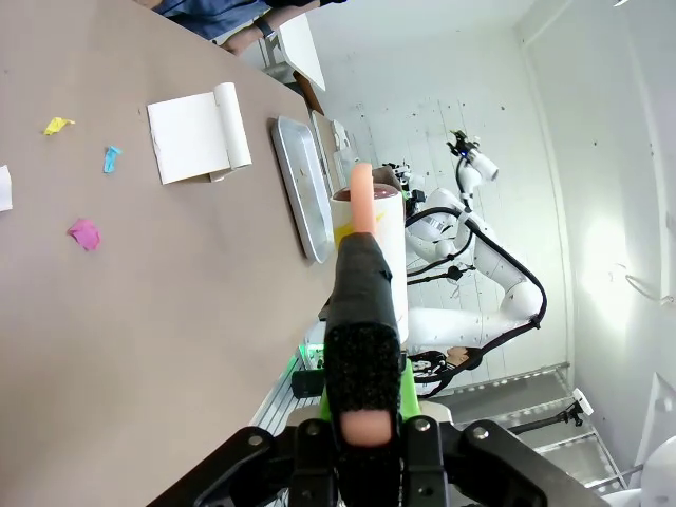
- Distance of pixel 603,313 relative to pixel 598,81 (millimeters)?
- Looks like 2036 millimeters.
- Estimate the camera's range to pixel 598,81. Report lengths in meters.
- It's 2.218 meters away.
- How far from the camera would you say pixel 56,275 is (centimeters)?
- I'd estimate 25.0 centimeters.
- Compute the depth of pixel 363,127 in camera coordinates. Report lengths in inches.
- Approximately 148.8 inches.
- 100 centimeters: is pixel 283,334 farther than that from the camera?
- No
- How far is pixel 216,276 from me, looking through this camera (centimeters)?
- About 50.1 centimeters.
